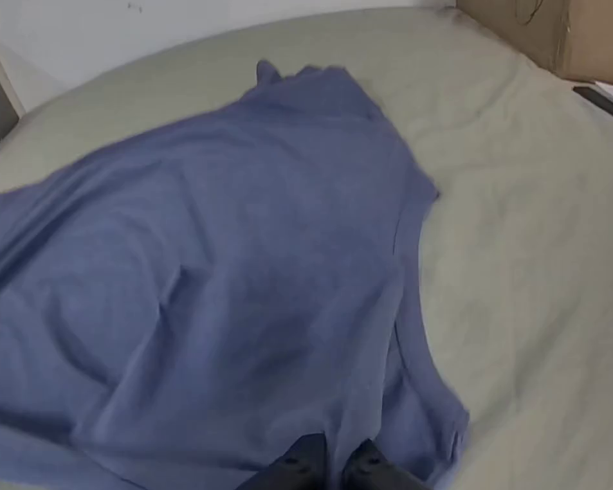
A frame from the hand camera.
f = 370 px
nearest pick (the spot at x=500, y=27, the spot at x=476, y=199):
the spot at x=476, y=199
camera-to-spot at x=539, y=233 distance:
0.244m
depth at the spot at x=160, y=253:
0.293m
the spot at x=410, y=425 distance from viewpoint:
0.169m
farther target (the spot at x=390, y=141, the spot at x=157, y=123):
the spot at x=157, y=123
